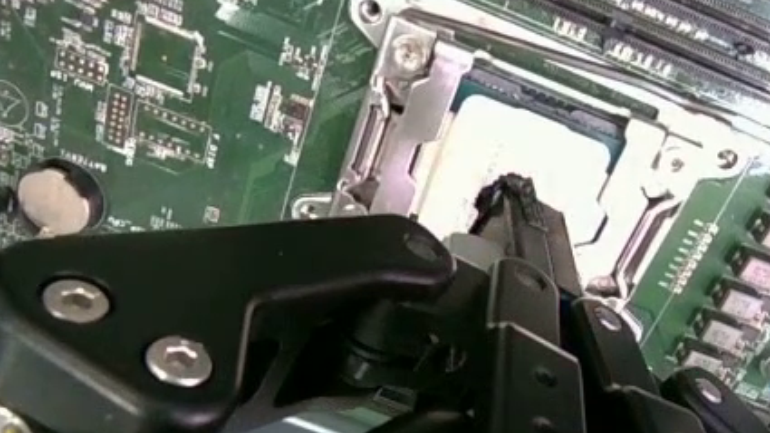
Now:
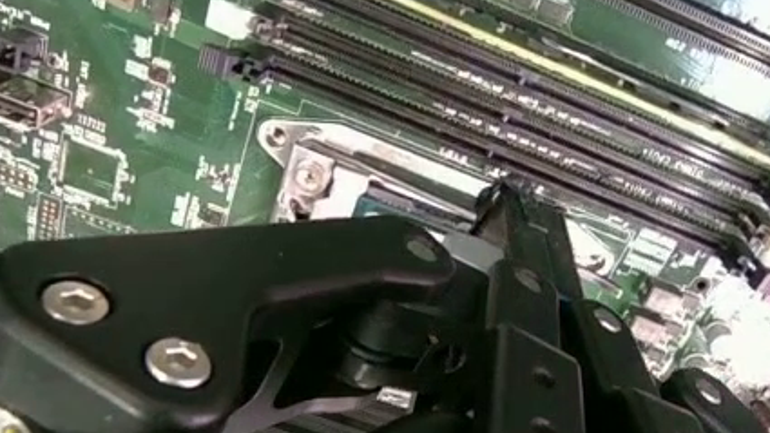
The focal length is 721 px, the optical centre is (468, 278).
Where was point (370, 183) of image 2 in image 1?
[475, 62]
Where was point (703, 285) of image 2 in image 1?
out of view
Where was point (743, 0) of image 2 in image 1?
out of view
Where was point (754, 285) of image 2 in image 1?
out of view
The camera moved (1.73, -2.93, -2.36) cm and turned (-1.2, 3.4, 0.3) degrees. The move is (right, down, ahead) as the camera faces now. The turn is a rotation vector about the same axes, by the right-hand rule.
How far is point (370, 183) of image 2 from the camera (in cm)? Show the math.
Match in image 1: (475, 62)
Lens distortion: small
Corrected for the turn = (475, 62) rotated by (1.2, -3.4, -0.3) degrees = (431, 45)
Shift in y = 45 - 183 = -138 px
Pixels from centre = 45 - 278 = -233 px
Depth = (focal length * move down - pixels from centre * move ahead) / shift = (721 * (-2.93) - (-233) * (-2.36)) / (-138) = (-2112.53 - 549.88) / (-138) = -2662.41 / (-138) = 19.3 cm
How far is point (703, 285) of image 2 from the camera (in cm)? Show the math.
Match in image 1: out of view, so can't triangulate
Estimated depth: about 21.0 cm
